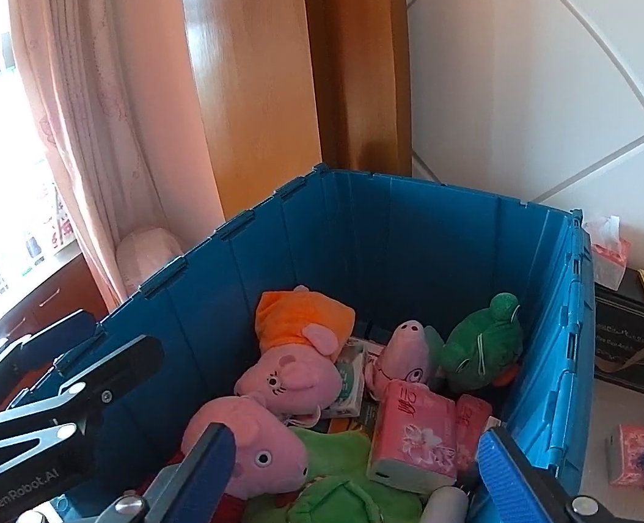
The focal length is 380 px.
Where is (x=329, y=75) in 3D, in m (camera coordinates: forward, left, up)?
(0.578, -0.006, 0.315)

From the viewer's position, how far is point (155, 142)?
3.893 feet

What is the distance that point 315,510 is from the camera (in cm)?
29.7

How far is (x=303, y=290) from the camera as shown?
0.547 meters

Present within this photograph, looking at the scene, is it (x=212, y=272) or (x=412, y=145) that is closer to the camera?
(x=212, y=272)

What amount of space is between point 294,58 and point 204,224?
788 millimetres

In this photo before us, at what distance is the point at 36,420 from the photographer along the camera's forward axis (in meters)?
0.102

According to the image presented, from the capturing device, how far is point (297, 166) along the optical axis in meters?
0.671

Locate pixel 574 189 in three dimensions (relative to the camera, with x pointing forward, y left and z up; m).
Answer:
(0.531, -0.421, 0.144)

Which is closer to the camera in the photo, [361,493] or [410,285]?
[361,493]

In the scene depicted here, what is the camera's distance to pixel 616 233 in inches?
16.88

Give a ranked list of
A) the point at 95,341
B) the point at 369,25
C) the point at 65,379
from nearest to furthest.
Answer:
the point at 65,379, the point at 95,341, the point at 369,25

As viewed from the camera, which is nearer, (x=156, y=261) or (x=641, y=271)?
(x=641, y=271)

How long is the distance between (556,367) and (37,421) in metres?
0.308

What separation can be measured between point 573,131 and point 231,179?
0.668 meters

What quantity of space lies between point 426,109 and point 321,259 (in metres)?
0.337

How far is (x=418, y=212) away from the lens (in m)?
0.552

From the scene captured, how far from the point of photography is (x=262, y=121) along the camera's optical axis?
662mm

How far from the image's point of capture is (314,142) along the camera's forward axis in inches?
24.46

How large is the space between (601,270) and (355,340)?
1.279ft

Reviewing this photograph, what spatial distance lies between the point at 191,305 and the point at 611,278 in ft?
1.899

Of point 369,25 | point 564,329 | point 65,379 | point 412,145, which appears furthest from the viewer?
point 412,145

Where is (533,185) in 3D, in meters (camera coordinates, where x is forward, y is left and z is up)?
(0.576, -0.363, 0.148)
